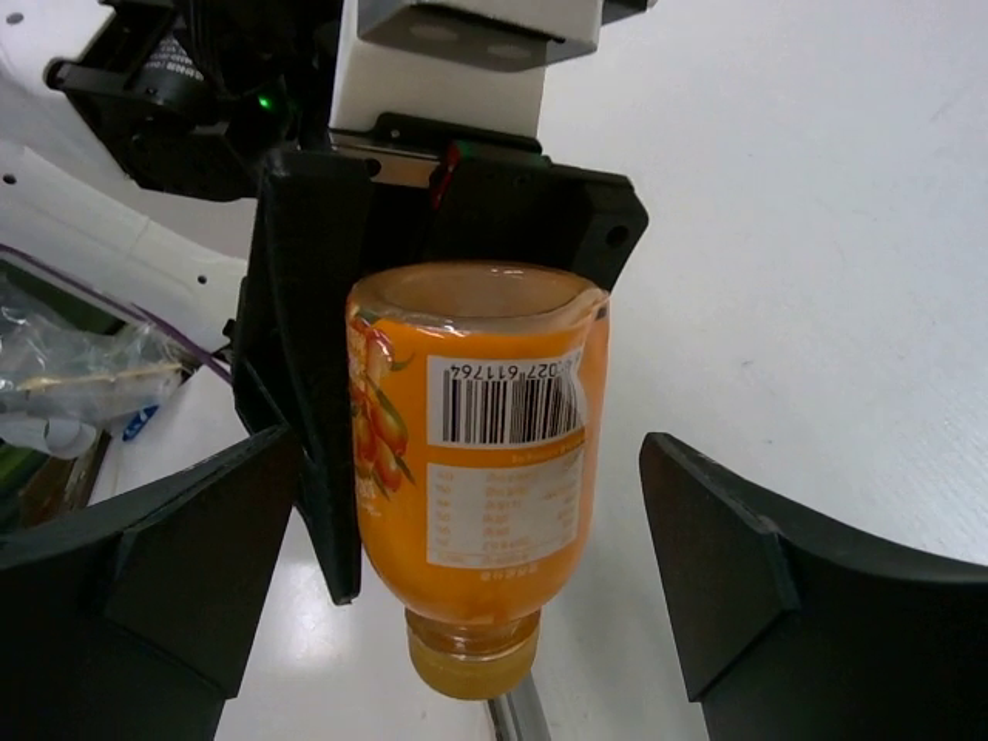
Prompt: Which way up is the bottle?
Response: Upside down

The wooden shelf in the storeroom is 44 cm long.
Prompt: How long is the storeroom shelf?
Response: 44 cm

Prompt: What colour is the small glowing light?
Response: Green

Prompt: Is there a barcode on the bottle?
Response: Yes, there is a barcode on the bottle's label.

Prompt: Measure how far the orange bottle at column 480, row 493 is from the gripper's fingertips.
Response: 18 mm

